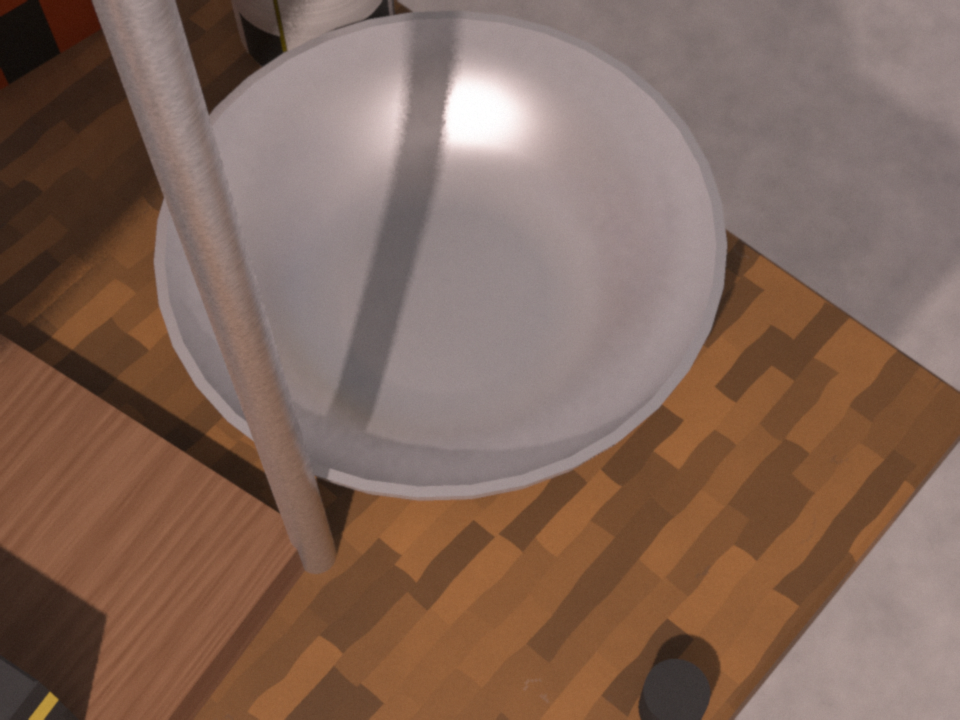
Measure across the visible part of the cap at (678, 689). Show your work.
True span: about 1.7 cm
Endpoints: (642, 689), (709, 689)
Span in the image = 709 - 642 = 67 px
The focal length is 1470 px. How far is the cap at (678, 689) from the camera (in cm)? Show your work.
Distance from the camera = focal length * true span / span in the image = 1470 * 1.7 / 67 = 37.3 cm
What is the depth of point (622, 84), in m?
0.442
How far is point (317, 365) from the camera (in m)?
0.437
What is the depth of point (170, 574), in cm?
39.4
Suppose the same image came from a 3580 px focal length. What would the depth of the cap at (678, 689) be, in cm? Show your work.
Distance from the camera = focal length * true span / span in the image = 3580 * 1.7 / 67 = 90.8 cm
